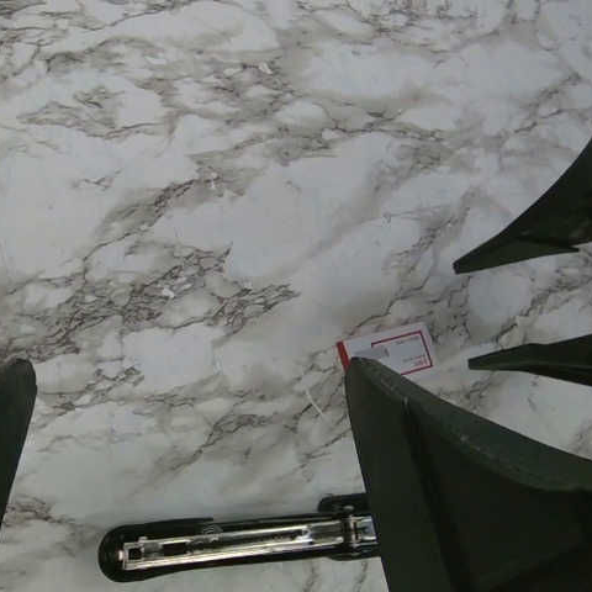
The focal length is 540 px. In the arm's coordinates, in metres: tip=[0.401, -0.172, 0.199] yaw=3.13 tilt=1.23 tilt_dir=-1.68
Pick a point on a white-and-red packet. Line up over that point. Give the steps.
White-and-red packet: at (400, 348)
Where the gripper would land: (119, 434)
Gap right in the image ≈ 0.188 m
Gap up in the image ≈ 0.061 m
Image right, in the arm's axes = (cos(yaw), sin(yaw)) = (cos(3.13), sin(3.13)) = (-1.000, 0.012)
Image up, in the arm's axes = (-sin(yaw), cos(yaw)) = (-0.012, -1.000)
Move = gap right · image right + gap up · image up = 0.188 · (-1.000, 0.012) + 0.061 · (-0.012, -1.000) = (-0.189, -0.059) m
Goal = tip + move = (0.401, -0.172) + (-0.189, -0.059) = (0.212, -0.231) m
Length of the move = √((-0.189)² + (-0.059)²) = 0.198 m
Lined up already (within 0.02 m)? 0.198 ≥ 0.02, so no
